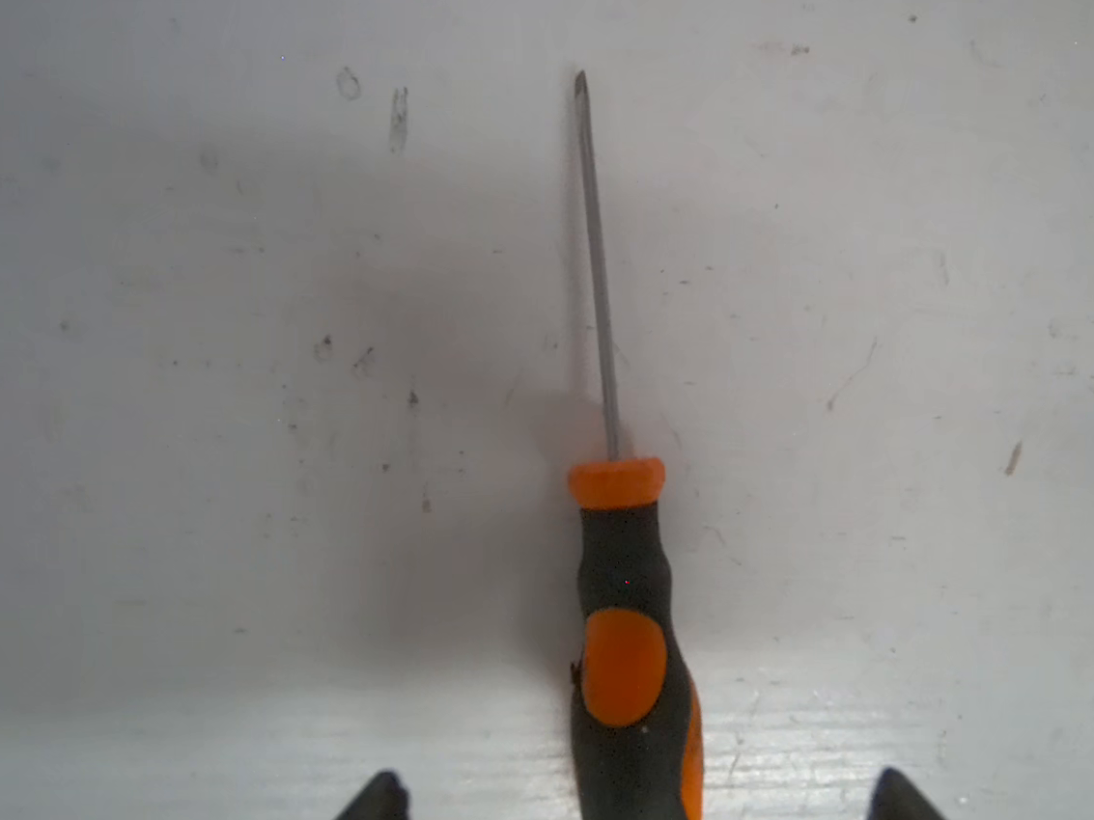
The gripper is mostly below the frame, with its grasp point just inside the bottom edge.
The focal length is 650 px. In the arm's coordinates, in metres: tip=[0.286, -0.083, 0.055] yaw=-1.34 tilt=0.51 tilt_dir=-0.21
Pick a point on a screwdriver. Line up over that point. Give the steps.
Screwdriver: at (633, 690)
Spot straight below the gripper: (594, 725)
Error right in the image ~ 0.006 m
Error up in the image ~ 0.006 m
Image right, in the arm's axes = (cos(yaw), sin(yaw)) = (cos(-1.34), sin(-1.34)) = (0.229, -0.973)
Image up, in the arm's axes = (-sin(yaw), cos(yaw)) = (0.973, 0.229)
Move = error right * image right + error up * image up = 0.006 * (0.229, -0.973) + 0.006 * (0.973, 0.229) = (0.007, -0.004) m
Target = tip + move = (0.286, -0.083) + (0.007, -0.004) = (0.293, -0.087) m
Distance to move = sqrt(0.007**2 + (-0.004)**2) = 0.008 m
Already lined up (within 0.02 m)? 0.008 < 0.02, so yes
